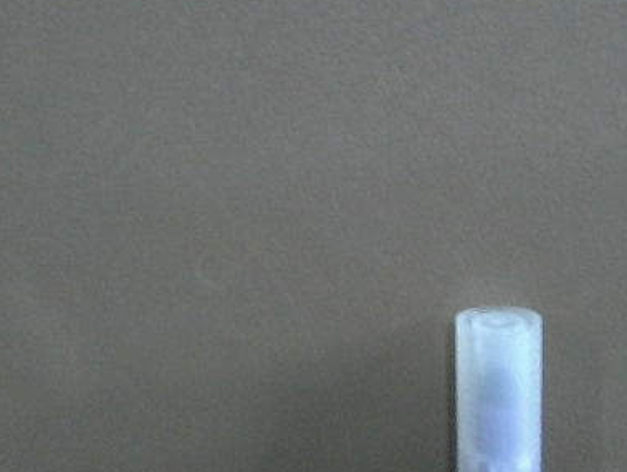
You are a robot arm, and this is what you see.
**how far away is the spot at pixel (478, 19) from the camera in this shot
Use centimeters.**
13cm

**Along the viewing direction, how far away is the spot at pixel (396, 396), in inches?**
6in

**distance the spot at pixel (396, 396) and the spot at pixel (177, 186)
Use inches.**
2in

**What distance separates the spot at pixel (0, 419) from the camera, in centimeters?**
16cm

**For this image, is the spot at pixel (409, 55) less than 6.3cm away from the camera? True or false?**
False

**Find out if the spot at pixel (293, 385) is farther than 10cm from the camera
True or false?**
True

